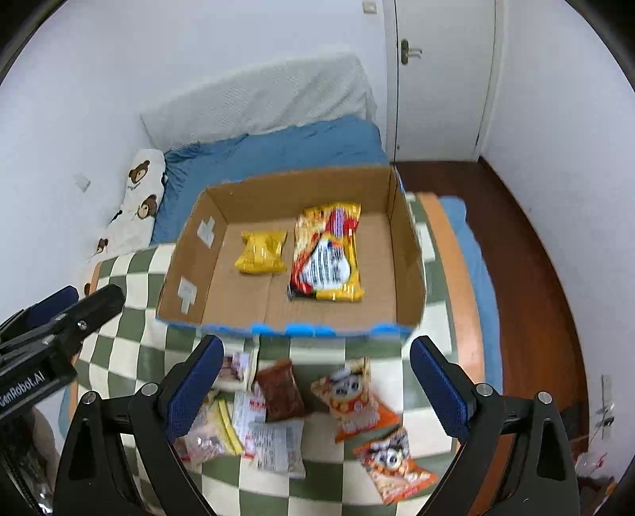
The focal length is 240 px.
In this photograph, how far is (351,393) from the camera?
266mm

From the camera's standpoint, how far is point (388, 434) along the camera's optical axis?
25.4 cm

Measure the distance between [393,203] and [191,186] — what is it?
119.9cm

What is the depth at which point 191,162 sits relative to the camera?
51.87 inches

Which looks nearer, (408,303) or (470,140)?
(408,303)

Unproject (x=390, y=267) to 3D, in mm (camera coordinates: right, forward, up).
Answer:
(117, 370, 3)

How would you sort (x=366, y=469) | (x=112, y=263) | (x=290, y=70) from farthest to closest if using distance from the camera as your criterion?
(x=290, y=70), (x=112, y=263), (x=366, y=469)

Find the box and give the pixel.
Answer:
(286, 330)

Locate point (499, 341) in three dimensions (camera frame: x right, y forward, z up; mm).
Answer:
(282, 285, -111)

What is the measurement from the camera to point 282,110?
130.3cm

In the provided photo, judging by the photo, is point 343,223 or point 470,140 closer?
point 343,223

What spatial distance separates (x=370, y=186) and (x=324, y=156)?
87.1cm

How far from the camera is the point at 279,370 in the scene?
32.2cm

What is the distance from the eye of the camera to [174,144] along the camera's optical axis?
1387mm

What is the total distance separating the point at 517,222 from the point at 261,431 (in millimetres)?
1966

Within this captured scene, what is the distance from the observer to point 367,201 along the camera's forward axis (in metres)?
0.397

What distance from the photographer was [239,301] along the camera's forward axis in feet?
1.266

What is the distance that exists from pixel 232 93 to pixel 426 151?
152.4cm
